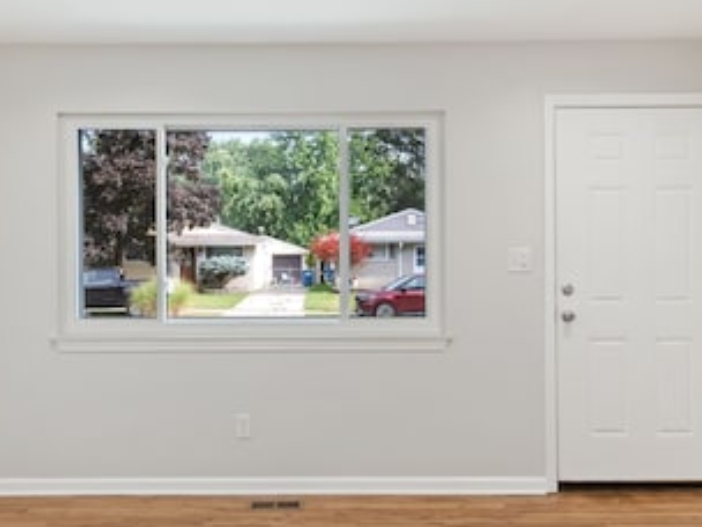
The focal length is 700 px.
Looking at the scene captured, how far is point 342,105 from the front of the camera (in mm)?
3672

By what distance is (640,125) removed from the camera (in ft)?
12.2

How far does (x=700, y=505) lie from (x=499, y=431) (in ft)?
3.31

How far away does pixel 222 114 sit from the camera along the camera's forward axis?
12.0ft

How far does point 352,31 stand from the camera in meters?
3.45

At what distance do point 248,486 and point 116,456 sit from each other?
0.71 metres

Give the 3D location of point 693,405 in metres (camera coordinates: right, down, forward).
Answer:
(1.78, 0.74, 3.73)

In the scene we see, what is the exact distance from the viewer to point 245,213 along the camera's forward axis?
376 cm

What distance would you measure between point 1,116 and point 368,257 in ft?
6.79

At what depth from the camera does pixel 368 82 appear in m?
3.67

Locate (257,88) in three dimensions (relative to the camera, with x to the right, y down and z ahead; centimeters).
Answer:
(-50, -91, 365)

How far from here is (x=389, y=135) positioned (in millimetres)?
3782

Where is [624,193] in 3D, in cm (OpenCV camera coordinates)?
(142, -37, 372)

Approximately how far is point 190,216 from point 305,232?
2.08 ft

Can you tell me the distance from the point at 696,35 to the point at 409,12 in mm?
1560

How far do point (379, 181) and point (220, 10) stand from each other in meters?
1.21

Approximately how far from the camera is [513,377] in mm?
3695

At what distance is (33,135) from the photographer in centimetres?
361
